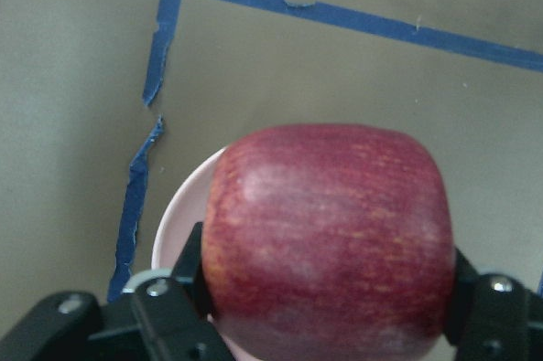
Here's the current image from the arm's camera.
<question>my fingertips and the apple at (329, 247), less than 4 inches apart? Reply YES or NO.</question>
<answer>YES</answer>
